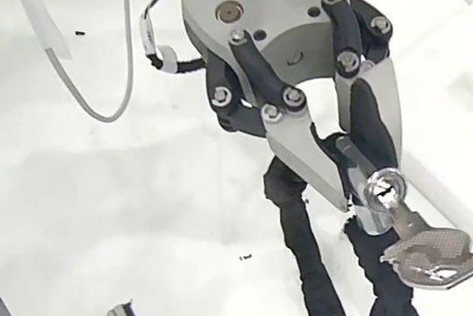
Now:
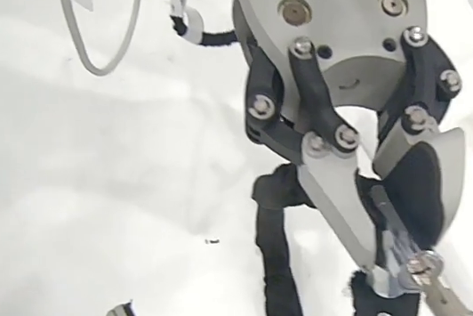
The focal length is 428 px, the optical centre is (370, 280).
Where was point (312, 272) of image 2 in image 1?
[341, 263]
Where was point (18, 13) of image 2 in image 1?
[43, 100]
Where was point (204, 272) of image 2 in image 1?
[246, 283]
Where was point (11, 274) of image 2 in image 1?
out of view
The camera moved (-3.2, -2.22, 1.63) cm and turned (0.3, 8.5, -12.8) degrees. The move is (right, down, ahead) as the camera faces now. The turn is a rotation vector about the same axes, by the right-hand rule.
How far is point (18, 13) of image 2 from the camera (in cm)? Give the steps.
In image 1: (43, 100)
Lens distortion: too large to triangulate
Depth by eye: about 36.4 cm
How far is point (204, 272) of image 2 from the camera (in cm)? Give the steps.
In image 1: (246, 283)
Lens distortion: small
Without the rotation = (246, 283) rotated by (-0.3, -8.5, 12.8) degrees = (176, 249)
Parallax in x = 176 - 204 = -28 px
Pixels from centre = 176 - 370 = -194 px
Depth = (focal length * move right - pixels from centre * move ahead) / parallax = (428 * (-3.2) - (-194) * 1.63) / (-28) = (-1369.6 - (-316.22)) / (-28) = -1053.38 / (-28) = 37.6 cm
